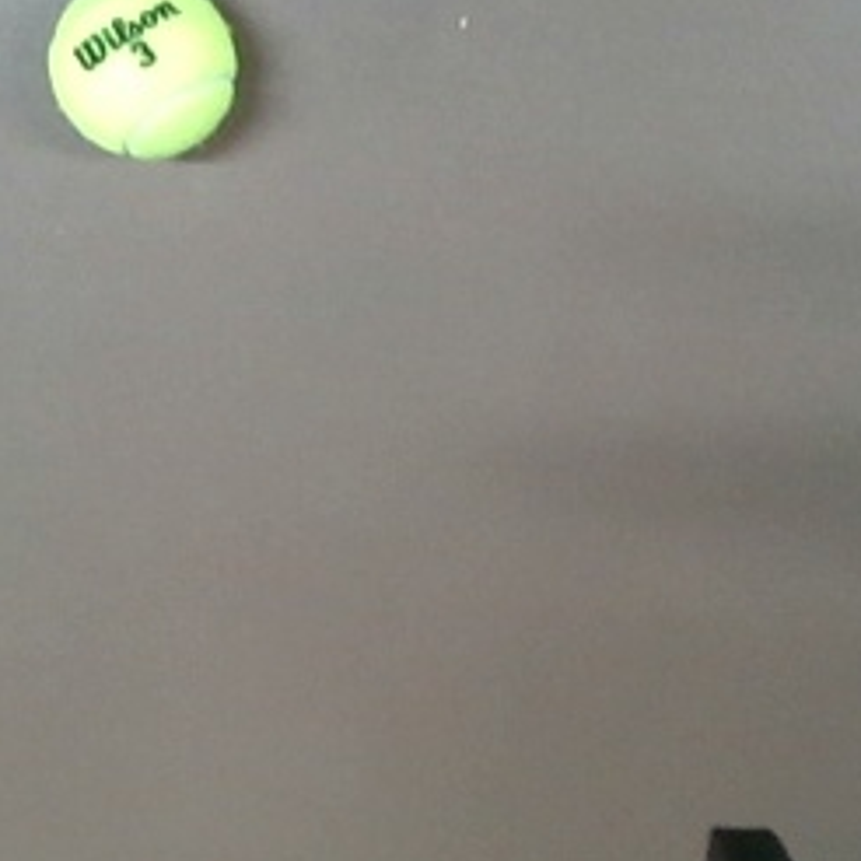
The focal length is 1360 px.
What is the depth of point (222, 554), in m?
0.589
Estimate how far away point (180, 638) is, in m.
0.598
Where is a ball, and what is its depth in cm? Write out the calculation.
Position in the image: (145, 61)
Endpoints: (50, 66), (236, 66)
Span in the image = 236 - 50 = 186 px
Actual span ≈ 6.7 cm
Depth = focal length × actual span / span in the image = 1360 × 6.7 / 186 = 49.0 cm
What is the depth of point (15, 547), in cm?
59.0
